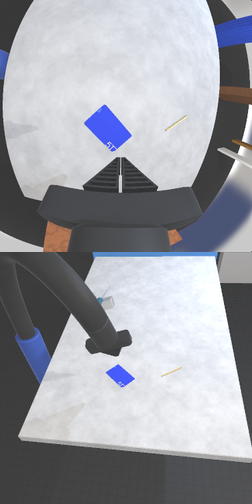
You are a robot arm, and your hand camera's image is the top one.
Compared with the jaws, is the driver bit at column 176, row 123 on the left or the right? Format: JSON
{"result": "right"}
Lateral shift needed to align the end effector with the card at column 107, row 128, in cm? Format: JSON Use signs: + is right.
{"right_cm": -2.6}
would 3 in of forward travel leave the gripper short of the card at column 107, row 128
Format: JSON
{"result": true}
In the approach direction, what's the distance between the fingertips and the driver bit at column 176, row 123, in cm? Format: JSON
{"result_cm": 13.3}
